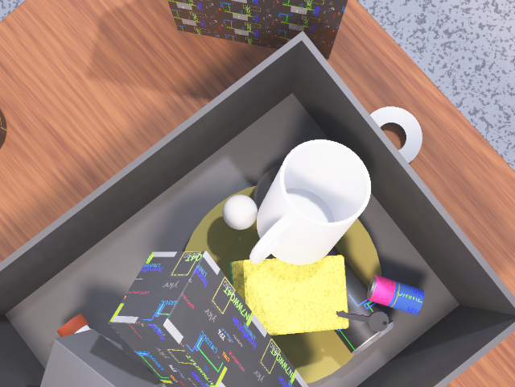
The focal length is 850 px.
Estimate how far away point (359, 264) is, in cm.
89.7
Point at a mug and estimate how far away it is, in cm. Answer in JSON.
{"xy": [317, 194], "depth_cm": 81.5}
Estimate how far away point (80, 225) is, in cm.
76.2
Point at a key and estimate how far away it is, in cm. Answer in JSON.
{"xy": [371, 319], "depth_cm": 80.8}
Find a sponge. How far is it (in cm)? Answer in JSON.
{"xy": [293, 293], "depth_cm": 79.0}
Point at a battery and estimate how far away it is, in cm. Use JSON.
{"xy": [395, 294], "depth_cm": 82.7}
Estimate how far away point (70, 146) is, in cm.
92.7
